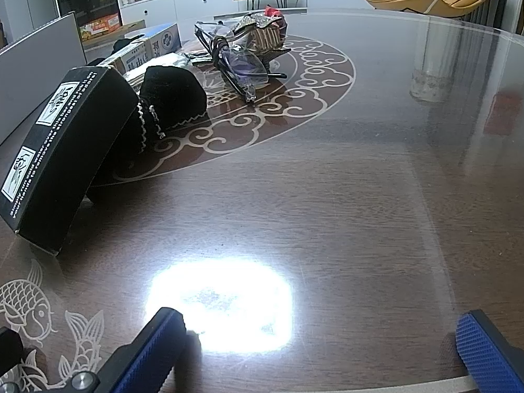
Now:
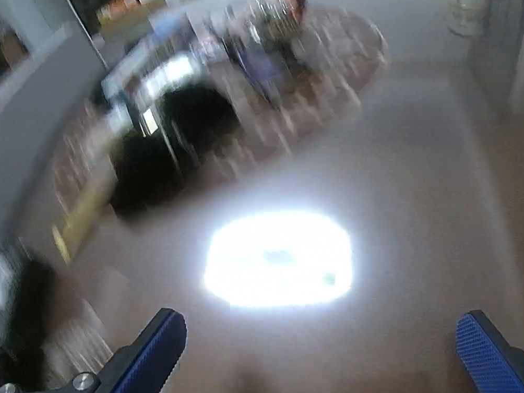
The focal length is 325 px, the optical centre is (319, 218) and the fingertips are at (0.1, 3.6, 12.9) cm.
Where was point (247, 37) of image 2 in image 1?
[231, 46]
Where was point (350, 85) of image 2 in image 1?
[321, 98]
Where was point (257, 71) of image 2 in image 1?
[236, 73]
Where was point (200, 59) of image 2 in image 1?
[186, 56]
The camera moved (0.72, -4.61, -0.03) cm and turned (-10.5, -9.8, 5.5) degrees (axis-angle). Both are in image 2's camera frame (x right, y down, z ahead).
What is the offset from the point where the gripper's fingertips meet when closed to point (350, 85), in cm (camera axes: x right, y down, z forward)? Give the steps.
Same point in image 1: (321, 98)
Lens distortion: small
With the camera's turn undone = (321, 98) rotated by (10.5, 9.8, -5.5) degrees = (364, 20)
Shift in y = 20 - 85 = -65 px
Pixels from centre = 20 - 218 = -198 px
Depth = (focal length * move down - pixels from centre * move ahead) / shift = (325 * (-4.61) - (-198) * (-0.03)) / (-65) = (-1498.25 - 5.94) / (-65) = -1504.19 / (-65) = 23.1 cm
Right of the camera: about 2.4 cm
Down from the camera: about -10.1 cm
From the fingertips = (right, down, depth) - fingertips = (2.4, -10.1, 23.1) - (0.1, 3.6, 12.9) = (2.3, -13.7, 10.2) cm
Is that point where the fingertips would close? no
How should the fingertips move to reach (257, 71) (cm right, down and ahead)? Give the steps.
Same point in image 1: (236, 73)
Lens distortion: noticeable, but triangulation still works here
With the camera's turn undone = (236, 73) rotated by (10.5, 9.8, -5.5) degrees = (271, 8)
Shift in y = 8 - 71 = -63 px
Pixels from centre = 8 - 218 = -210 px
Depth = (focal length * move down - pixels from centre * move ahead) / shift = (325 * (-4.61) - (-210) * (-0.03)) / (-63) = (-1498.25 - 6.3) / (-63) = -1504.55 / (-63) = 23.9 cm
Right of the camera: about -5.0 cm
Down from the camera: about -11.9 cm
From the fingertips = (right, down, depth) - fingertips = (-5.0, -11.9, 23.9) - (0.1, 3.6, 12.9) = (-5.1, -15.5, 11.0) cm
Is that point where the fingertips would close? no
